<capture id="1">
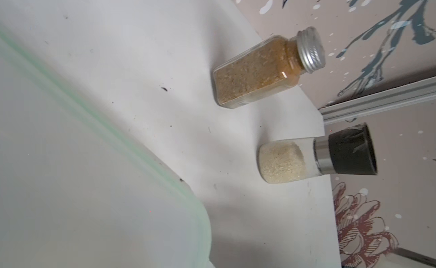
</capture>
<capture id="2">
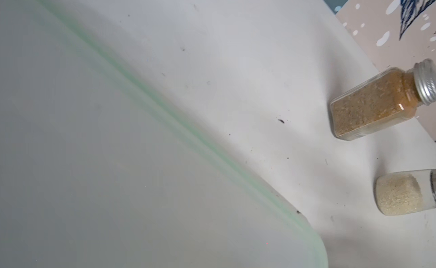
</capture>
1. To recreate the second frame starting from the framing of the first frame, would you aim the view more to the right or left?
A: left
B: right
A
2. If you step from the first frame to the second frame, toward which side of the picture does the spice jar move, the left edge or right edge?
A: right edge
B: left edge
A
